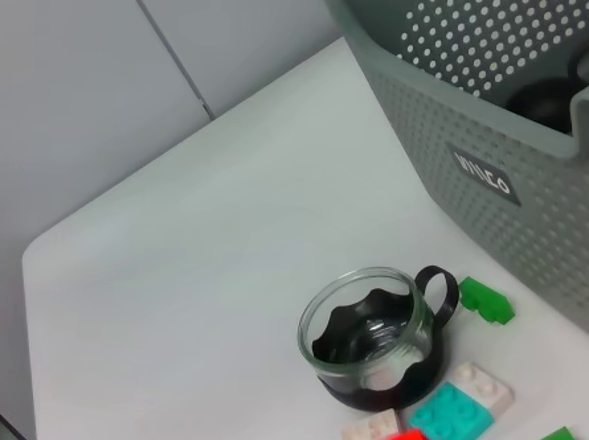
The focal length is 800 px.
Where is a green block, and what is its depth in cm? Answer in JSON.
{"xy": [479, 299], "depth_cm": 46.0}
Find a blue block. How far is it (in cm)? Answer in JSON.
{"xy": [450, 419], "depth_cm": 41.2}
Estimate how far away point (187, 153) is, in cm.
81.9
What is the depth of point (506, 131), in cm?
33.2
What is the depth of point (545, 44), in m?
0.58
